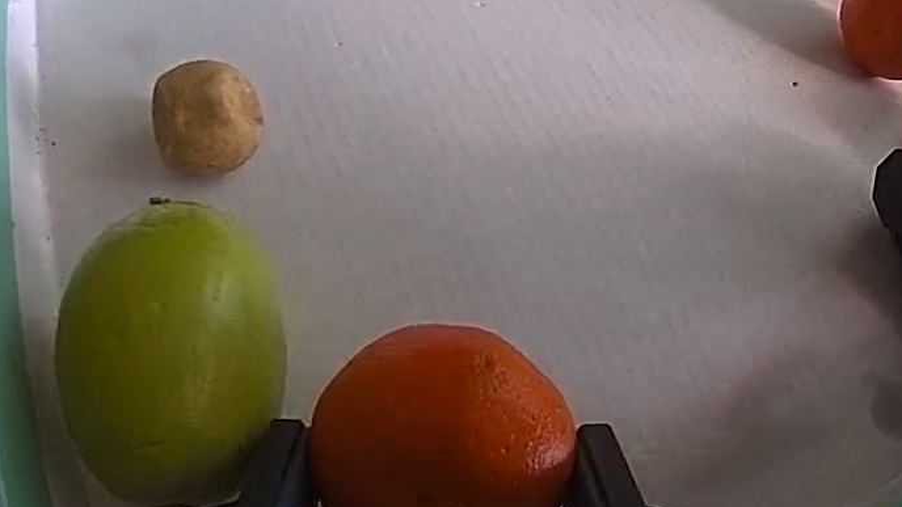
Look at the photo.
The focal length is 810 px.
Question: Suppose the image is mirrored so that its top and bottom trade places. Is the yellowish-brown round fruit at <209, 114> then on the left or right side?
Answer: Left

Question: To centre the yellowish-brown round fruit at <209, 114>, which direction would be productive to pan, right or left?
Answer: Left

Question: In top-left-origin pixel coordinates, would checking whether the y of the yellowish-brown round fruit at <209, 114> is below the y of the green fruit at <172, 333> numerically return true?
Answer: Yes

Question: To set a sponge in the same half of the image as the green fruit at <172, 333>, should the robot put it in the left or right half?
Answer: Left

